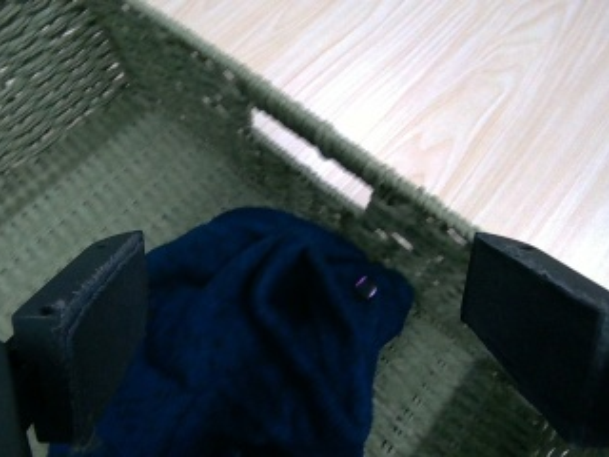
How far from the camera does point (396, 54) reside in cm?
36.6

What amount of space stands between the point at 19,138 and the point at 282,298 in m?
0.229

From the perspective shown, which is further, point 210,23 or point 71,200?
point 210,23

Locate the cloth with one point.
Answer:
(267, 334)

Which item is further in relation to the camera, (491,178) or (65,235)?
(491,178)

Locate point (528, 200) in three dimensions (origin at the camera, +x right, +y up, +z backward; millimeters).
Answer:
(163, 20, -316)

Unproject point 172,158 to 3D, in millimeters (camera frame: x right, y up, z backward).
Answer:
(-101, 53, -307)

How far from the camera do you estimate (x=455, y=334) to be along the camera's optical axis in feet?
0.835

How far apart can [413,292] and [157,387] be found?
150 millimetres

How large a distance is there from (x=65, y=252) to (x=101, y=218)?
0.034 metres

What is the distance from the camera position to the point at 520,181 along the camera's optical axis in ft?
1.054

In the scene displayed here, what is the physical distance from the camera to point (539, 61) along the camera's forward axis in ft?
1.216

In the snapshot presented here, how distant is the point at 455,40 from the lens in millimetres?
375

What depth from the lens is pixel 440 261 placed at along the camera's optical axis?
203 mm

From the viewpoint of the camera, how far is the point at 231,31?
370 millimetres

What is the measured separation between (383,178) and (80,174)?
23.4 centimetres

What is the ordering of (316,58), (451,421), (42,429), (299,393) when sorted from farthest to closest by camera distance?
1. (316,58)
2. (451,421)
3. (299,393)
4. (42,429)

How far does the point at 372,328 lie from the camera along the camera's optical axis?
8.44 inches
